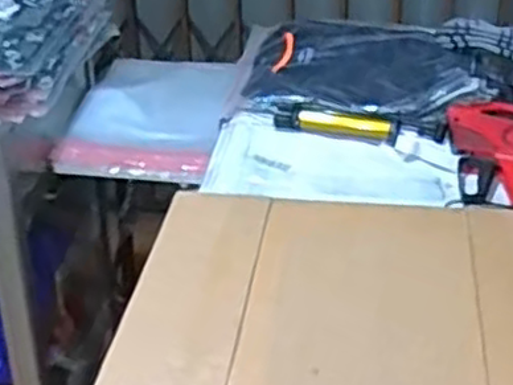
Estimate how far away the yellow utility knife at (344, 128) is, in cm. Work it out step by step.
Edge pixels: (274, 115), (399, 132)
Actual size parallel to the image plane ≈ 18.8 cm
Size in the image = √((399 - 274)² + (132 - 115)²) = 126 px
Focal length ≈ 820 px
Depth = focal length · actual size / size in the image = 820 · 18.8 / 126 = 122.3 cm
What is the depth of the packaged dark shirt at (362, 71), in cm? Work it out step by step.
Edge pixels: (236, 77), (496, 84)
Actual size parallel to the image plane ≈ 42.4 cm
Size in the image = √((496 - 236)² + (84 - 77)²) = 260 px
Depth = focal length · actual size / size in the image = 820 · 42.4 / 260 = 133.7 cm
